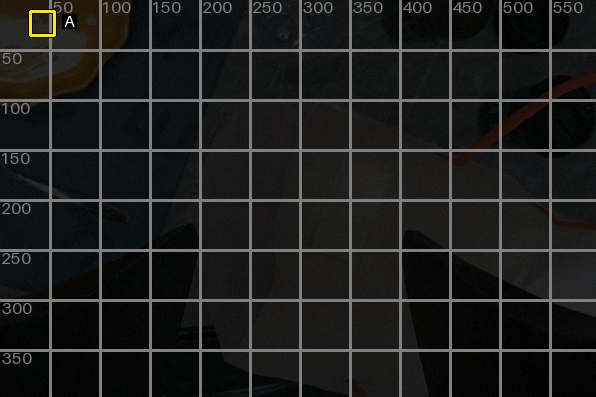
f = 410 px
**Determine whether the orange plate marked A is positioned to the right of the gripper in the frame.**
no

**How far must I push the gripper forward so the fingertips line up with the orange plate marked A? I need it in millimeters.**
234 millimeters

